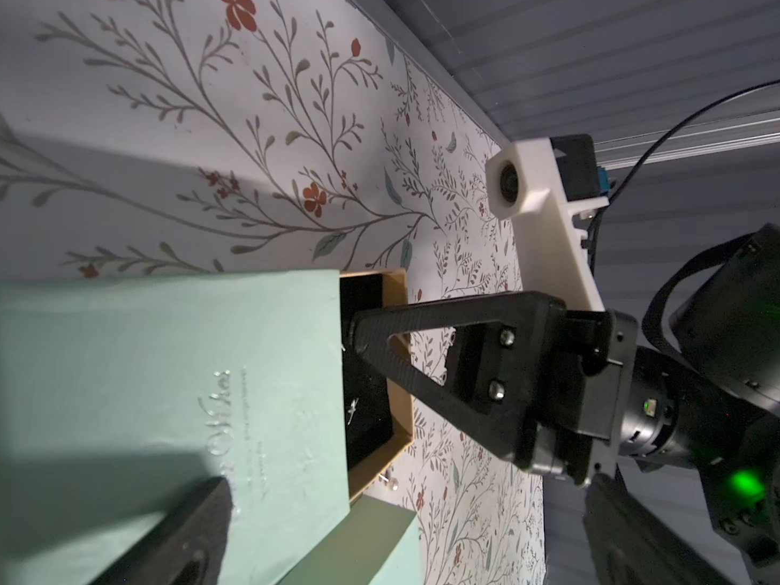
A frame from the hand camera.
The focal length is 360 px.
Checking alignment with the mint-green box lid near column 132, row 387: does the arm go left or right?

Relative to the gripper, the mint-green box lid near column 132, row 387 is on the left.

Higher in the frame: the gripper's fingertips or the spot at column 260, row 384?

The spot at column 260, row 384 is higher in the frame.

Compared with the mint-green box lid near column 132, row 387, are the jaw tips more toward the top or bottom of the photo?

The jaw tips are nearer the bottom of the photo than the mint-green box lid near column 132, row 387.

